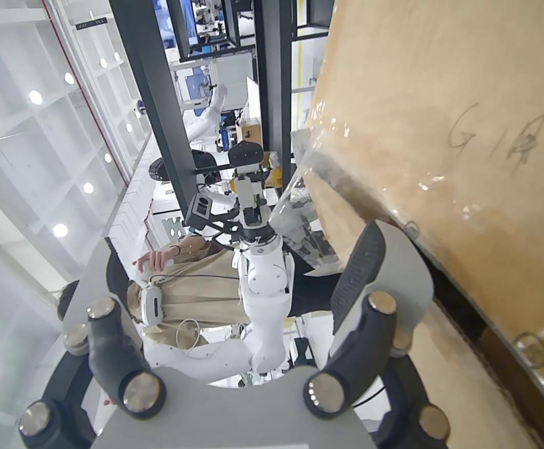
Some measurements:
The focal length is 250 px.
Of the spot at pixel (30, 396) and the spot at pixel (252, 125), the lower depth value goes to the spot at pixel (252, 125).
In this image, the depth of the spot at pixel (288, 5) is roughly 0.500 m.
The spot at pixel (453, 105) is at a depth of 0.103 m.
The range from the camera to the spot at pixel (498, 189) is 0.091 m.
